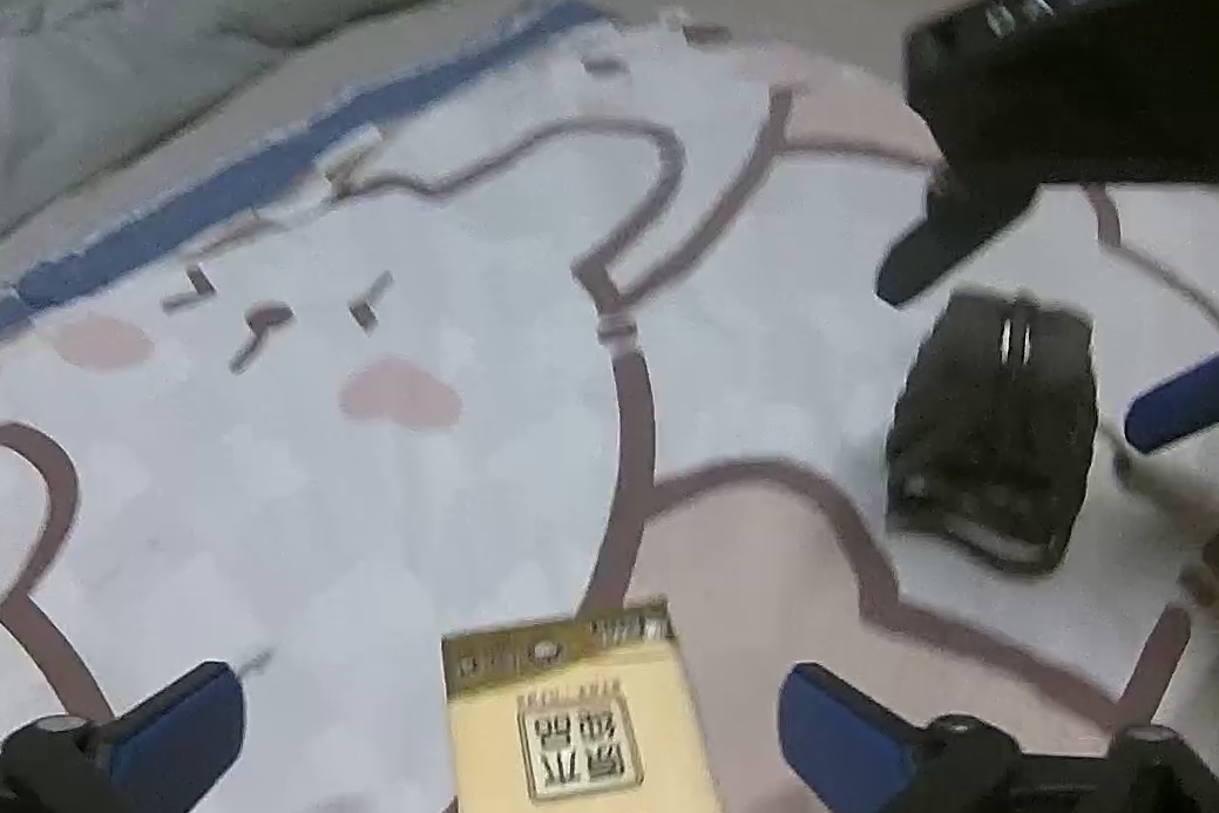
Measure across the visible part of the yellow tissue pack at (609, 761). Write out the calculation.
True size ≈ 5.0 cm
Edge pixels: (456, 786), (703, 746)
Size in pixels = sqrt((703 - 456)^2 + (786 - 746)^2) = 250 px
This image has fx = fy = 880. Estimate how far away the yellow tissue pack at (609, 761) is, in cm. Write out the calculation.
Distance = focal length * true size / size in pixels = 880 * 5.0 / 250 = 17.6 cm
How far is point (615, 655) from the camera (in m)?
0.189
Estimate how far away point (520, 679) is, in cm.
18.5
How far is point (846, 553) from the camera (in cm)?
22.5
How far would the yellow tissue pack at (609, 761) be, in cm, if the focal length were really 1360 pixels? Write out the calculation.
Distance = focal length * true size / size in pixels = 1360 * 5.0 / 250 = 27.2 cm
